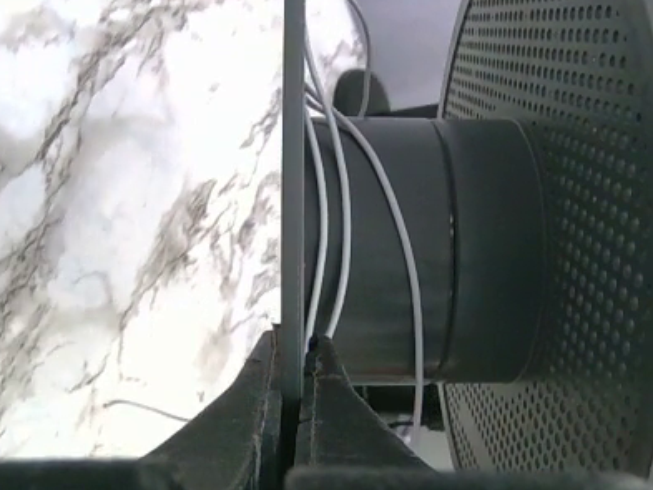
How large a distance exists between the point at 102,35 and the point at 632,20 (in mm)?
339

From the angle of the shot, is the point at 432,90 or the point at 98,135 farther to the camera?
the point at 432,90

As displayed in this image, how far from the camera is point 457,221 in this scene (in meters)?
0.157

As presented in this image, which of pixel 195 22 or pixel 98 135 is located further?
pixel 195 22

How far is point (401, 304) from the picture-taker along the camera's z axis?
0.157 metres

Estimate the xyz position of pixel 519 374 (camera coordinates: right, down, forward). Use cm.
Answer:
(4.9, 3.3, 16.4)

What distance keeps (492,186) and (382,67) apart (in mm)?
631

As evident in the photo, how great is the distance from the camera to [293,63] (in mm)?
107

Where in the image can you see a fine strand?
(150, 407)

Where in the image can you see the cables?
[412, 273]

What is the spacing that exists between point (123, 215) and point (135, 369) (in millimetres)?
95

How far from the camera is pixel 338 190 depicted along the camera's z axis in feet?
0.511

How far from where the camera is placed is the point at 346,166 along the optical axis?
159mm

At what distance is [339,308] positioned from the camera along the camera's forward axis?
0.500 ft

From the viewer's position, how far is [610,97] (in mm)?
127

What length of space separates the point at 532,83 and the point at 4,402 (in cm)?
29.1

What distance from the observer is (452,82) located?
0.237m

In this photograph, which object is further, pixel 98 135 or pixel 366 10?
pixel 366 10

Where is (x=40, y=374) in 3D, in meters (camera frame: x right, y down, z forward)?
(-0.151, 0.069, 0.342)
